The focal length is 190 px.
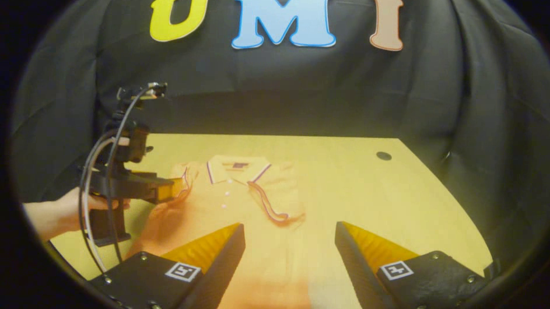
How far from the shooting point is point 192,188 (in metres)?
0.40

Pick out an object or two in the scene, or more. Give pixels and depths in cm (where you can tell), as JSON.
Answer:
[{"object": "cable", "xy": [87, 182]}, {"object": "shirt", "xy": [242, 205], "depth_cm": 36.6}, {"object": "black cloth wall", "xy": [295, 94], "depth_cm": 59.7}]

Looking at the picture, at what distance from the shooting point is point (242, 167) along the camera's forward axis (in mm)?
478

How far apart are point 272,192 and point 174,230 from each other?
0.730 feet

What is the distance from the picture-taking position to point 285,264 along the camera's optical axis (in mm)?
244

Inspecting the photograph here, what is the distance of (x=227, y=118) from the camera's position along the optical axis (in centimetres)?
65.9

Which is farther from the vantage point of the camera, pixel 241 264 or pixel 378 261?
pixel 241 264

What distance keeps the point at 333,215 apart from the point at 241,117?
0.49 m

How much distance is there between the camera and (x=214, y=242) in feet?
0.37

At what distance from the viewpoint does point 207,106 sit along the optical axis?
64.2 cm

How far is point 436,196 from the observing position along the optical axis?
325mm

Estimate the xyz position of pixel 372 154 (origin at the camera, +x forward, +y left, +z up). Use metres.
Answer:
(0.523, -0.301, -0.004)

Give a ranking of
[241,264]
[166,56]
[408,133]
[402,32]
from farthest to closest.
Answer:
[408,133] → [166,56] → [402,32] → [241,264]

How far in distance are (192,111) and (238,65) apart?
0.863 feet

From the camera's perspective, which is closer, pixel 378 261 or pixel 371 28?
pixel 378 261

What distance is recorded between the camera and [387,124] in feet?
2.02

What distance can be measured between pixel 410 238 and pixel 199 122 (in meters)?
0.77

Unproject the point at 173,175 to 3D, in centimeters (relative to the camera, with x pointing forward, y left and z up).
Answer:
(44.0, 27.0, -6.6)
